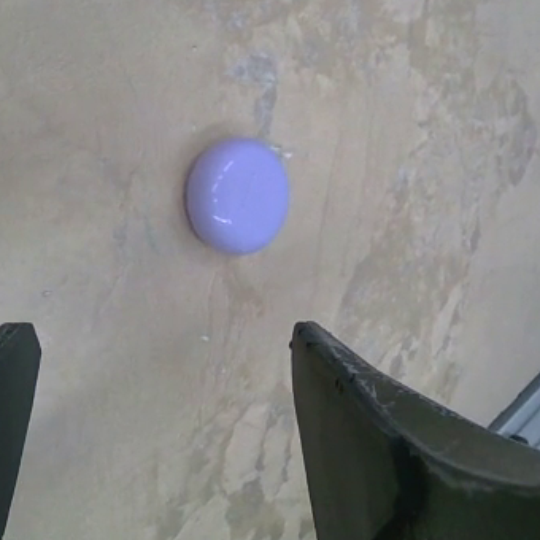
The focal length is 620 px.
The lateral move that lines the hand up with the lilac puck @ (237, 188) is 3 centimetres to the right.
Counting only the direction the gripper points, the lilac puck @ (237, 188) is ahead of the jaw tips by 10 centimetres.
